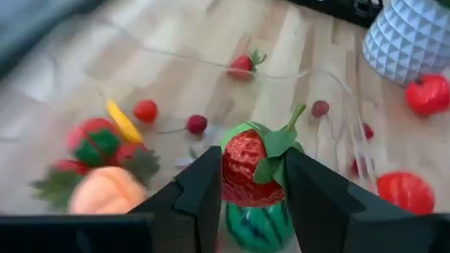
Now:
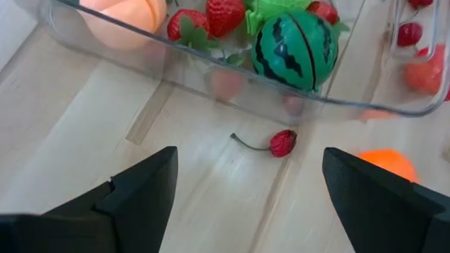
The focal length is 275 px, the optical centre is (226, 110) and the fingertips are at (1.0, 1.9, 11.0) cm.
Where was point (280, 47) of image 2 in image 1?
[245, 220]
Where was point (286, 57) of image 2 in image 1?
[250, 228]
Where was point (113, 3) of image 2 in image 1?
[101, 207]
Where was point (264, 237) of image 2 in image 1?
out of view
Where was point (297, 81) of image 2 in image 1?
[266, 247]
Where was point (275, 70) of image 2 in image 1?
[244, 240]
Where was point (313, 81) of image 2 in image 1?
[279, 244]
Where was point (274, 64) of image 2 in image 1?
[241, 233]
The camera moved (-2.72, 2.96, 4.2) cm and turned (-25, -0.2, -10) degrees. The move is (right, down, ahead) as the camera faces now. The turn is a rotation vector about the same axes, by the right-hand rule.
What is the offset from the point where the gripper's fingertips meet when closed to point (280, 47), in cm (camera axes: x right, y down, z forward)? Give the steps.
In image 1: (245, 220)
Lens distortion: small
With the camera's turn undone = (245, 220) rotated by (25, 0.2, 10) degrees = (237, 97)
Parallax in y = 97 - 47 = 50 px
Pixels from centre = 97 - 110 = -13 px
Depth = (focal length * move down - pixels from centre * move ahead) / parallax = (275 * 2.96 - (-13) * 4.2) / 50 = (814 - (-54.6)) / 50 = 868.6 / 50 = 17.4 cm
Right of the camera = (x - centre x) * depth / focal length = (280 - 226) * 17.4 / 275 = 3.4 cm
Down from the camera = (y - centre y) * depth / focal length = (47 - 110) * 17.4 / 275 = -4.0 cm
Offset = (right, down, depth) - fingertips = (3.4, -4.0, 17.4) - (1.0, 1.9, 11.0) = (2.4, -5.9, 6.4) cm
If I closed now, would that point be between the fingertips? no
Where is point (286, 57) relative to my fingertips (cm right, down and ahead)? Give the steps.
In image 1: (250, 228)
Lens distortion: small
With the camera's turn undone = (250, 228) rotated by (25, 0.2, 10) degrees = (240, 104)
Parallax in y = 104 - 57 = 47 px
Pixels from centre = 104 - 110 = -6 px
Depth = (focal length * move down - pixels from centre * move ahead) / parallax = (275 * 2.96 - (-6) * 4.2) / 47 = (814 - (-25.2)) / 47 = 839.2 / 47 = 17.9 cm
Right of the camera = (x - centre x) * depth / focal length = (286 - 226) * 17.9 / 275 = 3.9 cm
Down from the camera = (y - centre y) * depth / focal length = (57 - 110) * 17.9 / 275 = -3.4 cm
Offset = (right, down, depth) - fingertips = (3.9, -3.4, 17.9) - (1.0, 1.9, 11.0) = (2.9, -5.3, 6.9) cm
If I closed now, would that point be between the fingertips? no
